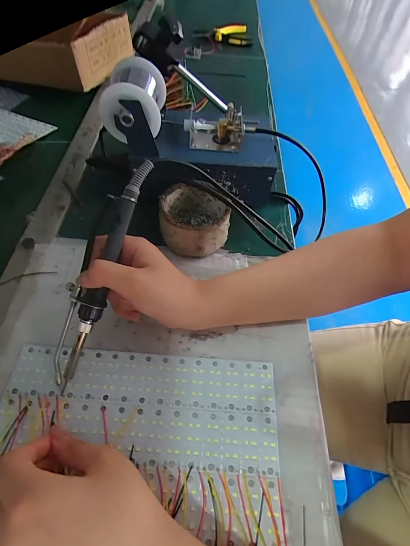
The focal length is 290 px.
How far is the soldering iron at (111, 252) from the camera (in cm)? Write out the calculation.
Edge pixels: (138, 168), (61, 394)
Physical size parallel to the image plane ≈ 21.5 cm
Apparent size = √((138 - 61)² + (394 - 168)²) = 239 px
Distance from the camera = focal length · physical size / apparent size = 290 · 21.5 / 239 = 26.1 cm
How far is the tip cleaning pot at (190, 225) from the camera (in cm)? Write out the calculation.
Edge pixels: (189, 185), (189, 257)
Physical size parallel to the image plane ≈ 8.8 cm
Apparent size = 257 - 185 = 72 px
Distance from the camera = focal length · physical size / apparent size = 290 · 8.8 / 72 = 35.4 cm
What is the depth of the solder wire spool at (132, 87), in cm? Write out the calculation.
Edge pixels: (126, 58), (126, 143)
Physical size parallel to the image plane ≈ 9.5 cm
Apparent size = 143 - 58 = 85 px
Distance from the camera = focal length · physical size / apparent size = 290 · 9.5 / 85 = 32.4 cm
